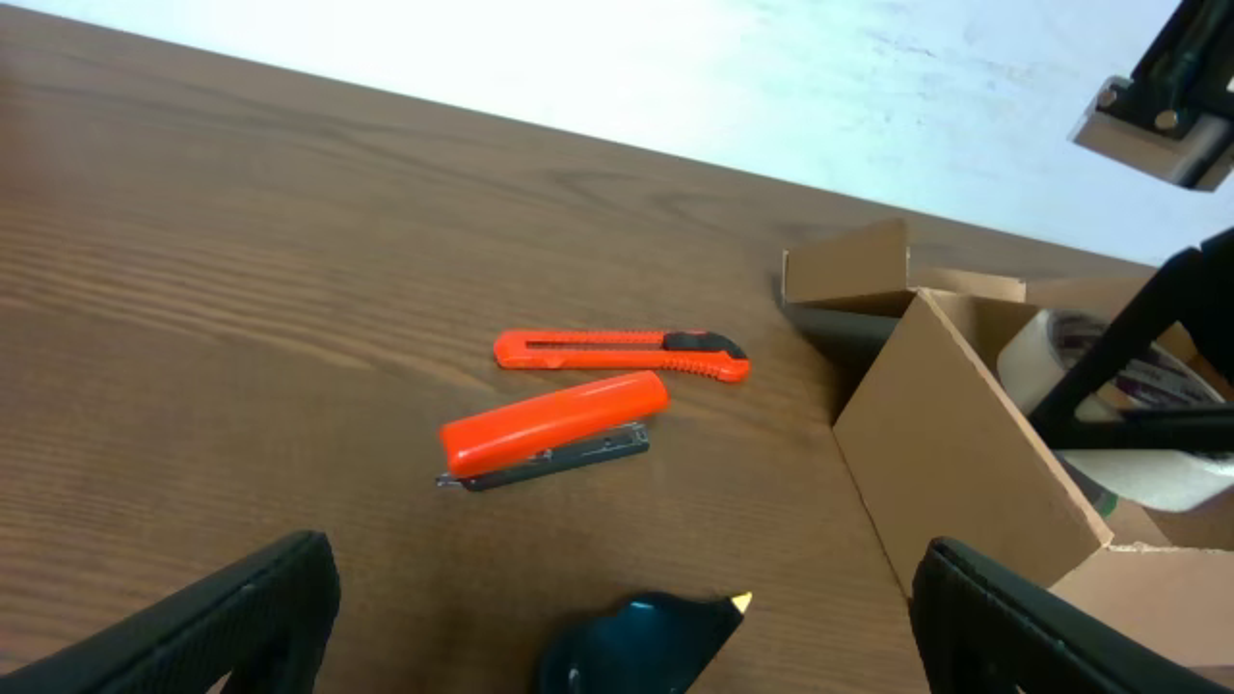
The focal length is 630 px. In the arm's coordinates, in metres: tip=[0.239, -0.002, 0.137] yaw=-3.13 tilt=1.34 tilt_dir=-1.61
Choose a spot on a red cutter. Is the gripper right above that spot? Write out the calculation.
Red cutter: pixel (700, 353)
Where the gripper would land: below the picture
Gap right in the picture: about 0.076 m
Gap up in the picture: about 0.225 m
Picture right, in the arm's axes = (cos(yaw), sin(yaw)) = (cos(-3.13), sin(-3.13)) = (-1.000, -0.012)
Picture up, in the arm's axes = (-sin(yaw), cos(yaw)) = (0.012, -1.000)
Move = gap right * picture right + gap up * picture up = 0.076 * (-1.000, -0.012) + 0.225 * (0.012, -1.000) = (-0.073, -0.226) m
New position = tip + move = (0.239, -0.002) + (-0.073, -0.226) = (0.166, -0.228) m
Distance to move = sqrt((-0.073)^2 + (-0.226)^2) = 0.237 m
Lined up (within 0.02 m)? 0.237 >= 0.02, so no
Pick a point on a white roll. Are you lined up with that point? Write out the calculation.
White roll: pixel (1167, 480)
Where the gripper would land: below the picture
Gap right in the picture: about 0.213 m
Gap up in the picture: about 0.092 m
Picture right, in the arm's axes = (cos(yaw), sin(yaw)) = (cos(-3.13), sin(-3.13)) = (-1.000, -0.012)
Picture up, in the arm's axes = (-sin(yaw), cos(yaw)) = (0.012, -1.000)
Move = gap right * picture right + gap up * picture up = 0.213 * (-1.000, -0.012) + 0.092 * (0.012, -1.000) = (-0.212, -0.095) m
New position = tip + move = (0.239, -0.002) + (-0.212, -0.095) = (0.027, -0.097) m
Distance to move = sqrt((-0.212)^2 + (-0.095)^2) = 0.232 m
Lined up (within 0.02 m)? 0.232 >= 0.02, so no
